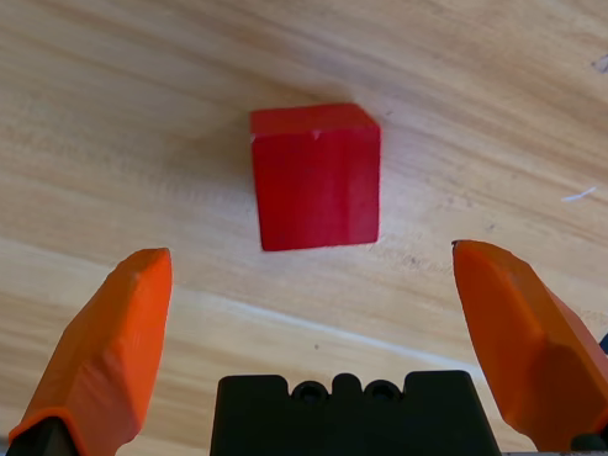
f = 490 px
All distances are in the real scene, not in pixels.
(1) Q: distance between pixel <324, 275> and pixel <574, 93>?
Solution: My estimate is 12.3 centimeters.
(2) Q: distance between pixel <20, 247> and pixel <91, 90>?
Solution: My estimate is 7.3 centimeters.
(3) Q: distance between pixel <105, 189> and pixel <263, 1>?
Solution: My estimate is 9.2 centimeters.
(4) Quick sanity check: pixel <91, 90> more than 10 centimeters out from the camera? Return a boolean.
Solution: true
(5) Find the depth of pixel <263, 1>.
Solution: 16.7 centimeters.
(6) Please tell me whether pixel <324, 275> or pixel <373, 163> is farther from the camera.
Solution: The farther one is pixel <324, 275>.
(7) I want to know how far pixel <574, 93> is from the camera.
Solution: Approximately 19.3 centimeters.
